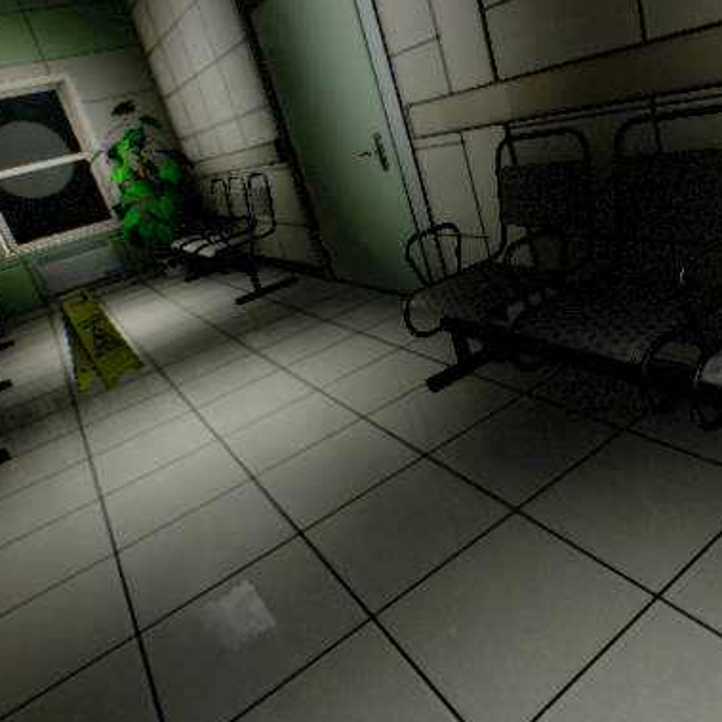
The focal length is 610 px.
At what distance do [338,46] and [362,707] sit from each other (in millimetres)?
3278

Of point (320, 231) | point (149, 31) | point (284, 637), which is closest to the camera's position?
point (284, 637)

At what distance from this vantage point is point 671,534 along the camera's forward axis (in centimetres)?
151

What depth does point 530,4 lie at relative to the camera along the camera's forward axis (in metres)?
2.13

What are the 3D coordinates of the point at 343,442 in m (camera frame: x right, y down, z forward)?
(-0.05, 0.32, 2.54)

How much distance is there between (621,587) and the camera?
56.4 inches

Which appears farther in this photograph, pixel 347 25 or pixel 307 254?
pixel 307 254

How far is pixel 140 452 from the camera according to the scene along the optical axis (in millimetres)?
3102

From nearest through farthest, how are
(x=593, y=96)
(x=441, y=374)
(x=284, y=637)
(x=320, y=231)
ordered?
(x=284, y=637)
(x=593, y=96)
(x=441, y=374)
(x=320, y=231)

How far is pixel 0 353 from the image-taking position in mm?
6242

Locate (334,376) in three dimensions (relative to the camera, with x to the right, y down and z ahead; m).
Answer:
(-0.11, 0.07, 3.22)

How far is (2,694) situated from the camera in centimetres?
190

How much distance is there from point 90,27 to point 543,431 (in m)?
7.35

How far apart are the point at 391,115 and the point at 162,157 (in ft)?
17.2

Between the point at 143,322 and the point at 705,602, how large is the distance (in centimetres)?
520

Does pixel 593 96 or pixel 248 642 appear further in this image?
pixel 593 96

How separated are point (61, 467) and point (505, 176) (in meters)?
2.49

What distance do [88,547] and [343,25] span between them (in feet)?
9.18

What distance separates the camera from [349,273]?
473 centimetres

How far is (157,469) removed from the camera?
287 cm

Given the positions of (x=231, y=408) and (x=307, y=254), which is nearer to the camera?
(x=231, y=408)

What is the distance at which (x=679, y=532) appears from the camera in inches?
59.4

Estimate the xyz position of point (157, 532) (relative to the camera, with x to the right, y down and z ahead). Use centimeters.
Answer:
(-70, 60, 239)
